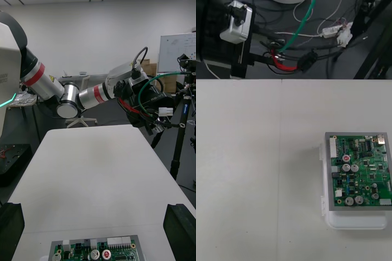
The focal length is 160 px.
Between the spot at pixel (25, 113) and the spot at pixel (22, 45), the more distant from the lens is the spot at pixel (25, 113).
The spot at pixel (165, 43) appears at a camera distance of 3.93 m.
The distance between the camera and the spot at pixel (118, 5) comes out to 4.35 m.
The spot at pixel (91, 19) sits 4.44 m from the camera.
